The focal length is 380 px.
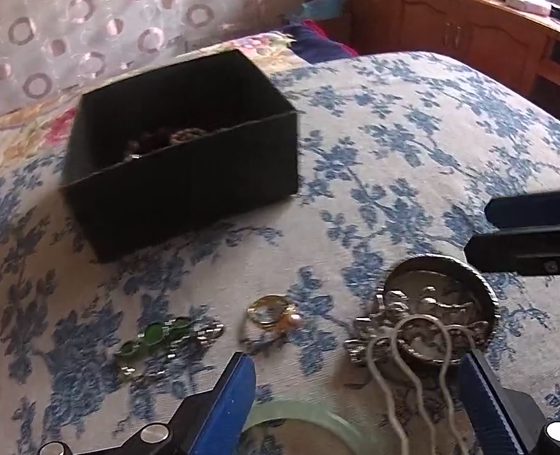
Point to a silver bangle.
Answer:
(483, 286)

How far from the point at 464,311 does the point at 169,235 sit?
0.524ft

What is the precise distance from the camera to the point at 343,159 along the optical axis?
0.838 feet

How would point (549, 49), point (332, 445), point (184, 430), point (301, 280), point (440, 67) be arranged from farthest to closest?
point (549, 49) > point (440, 67) > point (301, 280) > point (332, 445) > point (184, 430)

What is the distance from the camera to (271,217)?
0.22 metres

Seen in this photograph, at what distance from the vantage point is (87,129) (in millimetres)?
242

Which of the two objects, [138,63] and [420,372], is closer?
[420,372]

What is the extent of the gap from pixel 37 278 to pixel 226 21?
2.07m

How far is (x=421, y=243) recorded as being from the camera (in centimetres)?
19.8

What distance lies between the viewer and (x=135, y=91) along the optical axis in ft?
0.86

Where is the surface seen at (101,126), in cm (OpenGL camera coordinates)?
(-13.9, 7.7, -26.1)

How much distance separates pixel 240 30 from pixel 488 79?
1.92 metres

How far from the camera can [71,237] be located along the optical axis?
223 mm

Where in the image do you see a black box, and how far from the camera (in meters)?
(187, 150), 0.180 meters

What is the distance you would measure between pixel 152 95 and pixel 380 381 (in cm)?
24.9

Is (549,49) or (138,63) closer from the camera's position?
(549,49)

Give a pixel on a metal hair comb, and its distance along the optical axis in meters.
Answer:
(428, 417), 0.130 meters

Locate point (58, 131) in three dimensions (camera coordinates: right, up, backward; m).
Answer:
(-0.687, 0.297, -0.990)

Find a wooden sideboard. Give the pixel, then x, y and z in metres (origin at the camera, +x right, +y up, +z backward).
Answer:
(483, 21), at (0.701, 0.796, -1.113)

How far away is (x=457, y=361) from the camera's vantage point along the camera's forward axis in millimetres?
137

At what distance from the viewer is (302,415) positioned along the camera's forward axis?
13.7 centimetres

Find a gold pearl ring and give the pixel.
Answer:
[273,314]

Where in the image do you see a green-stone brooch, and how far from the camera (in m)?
[162, 341], 0.163 m
